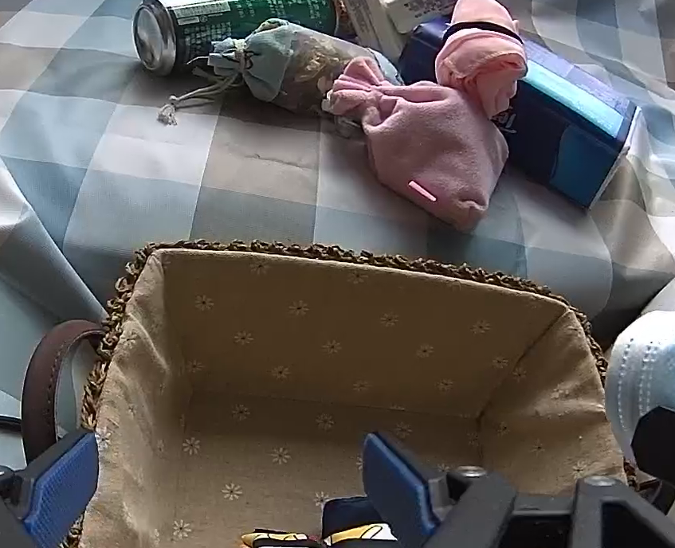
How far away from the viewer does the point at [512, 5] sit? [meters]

roughly 0.634 meters

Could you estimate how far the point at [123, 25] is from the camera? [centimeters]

roughly 40.8 centimeters

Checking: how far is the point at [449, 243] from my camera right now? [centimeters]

roughly 32.7 centimeters

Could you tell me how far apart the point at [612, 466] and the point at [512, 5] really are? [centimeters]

roughly 56.3 centimeters

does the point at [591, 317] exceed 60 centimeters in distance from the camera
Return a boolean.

false

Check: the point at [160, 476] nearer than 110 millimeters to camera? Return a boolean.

false

